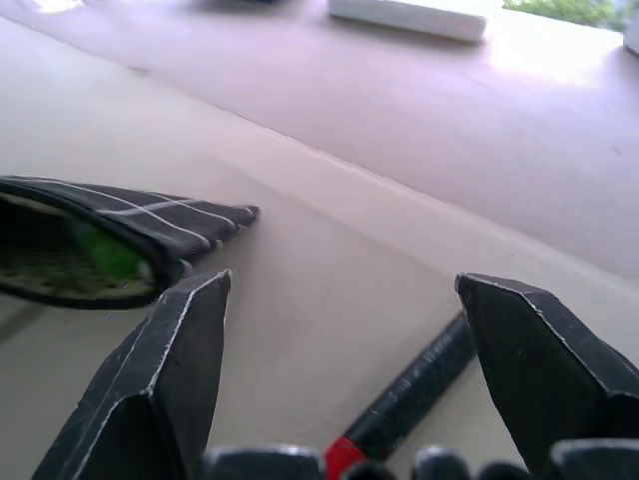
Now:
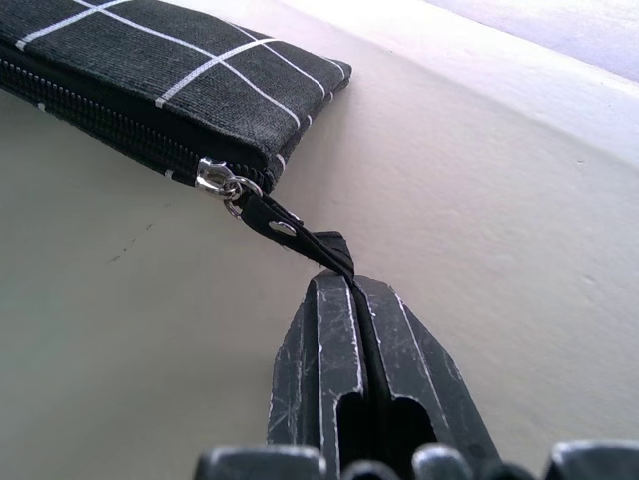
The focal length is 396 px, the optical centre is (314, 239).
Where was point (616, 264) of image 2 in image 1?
hidden
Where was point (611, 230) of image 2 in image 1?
hidden
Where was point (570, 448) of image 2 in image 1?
on the gripper
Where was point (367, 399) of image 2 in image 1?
on the gripper
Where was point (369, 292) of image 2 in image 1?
on the gripper
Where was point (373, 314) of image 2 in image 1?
on the gripper
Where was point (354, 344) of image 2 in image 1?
on the gripper
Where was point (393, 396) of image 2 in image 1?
on the gripper
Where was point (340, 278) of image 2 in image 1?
on the gripper
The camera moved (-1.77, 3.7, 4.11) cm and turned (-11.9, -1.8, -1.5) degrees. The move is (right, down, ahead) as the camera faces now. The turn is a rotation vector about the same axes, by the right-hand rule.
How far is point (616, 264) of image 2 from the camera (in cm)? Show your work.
Same point in image 1: hidden, so can't triangulate
Depth by eye ≈ 13.7 cm
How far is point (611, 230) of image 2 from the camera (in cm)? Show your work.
Same point in image 1: hidden, so can't triangulate
Depth by eye ≈ 14.7 cm
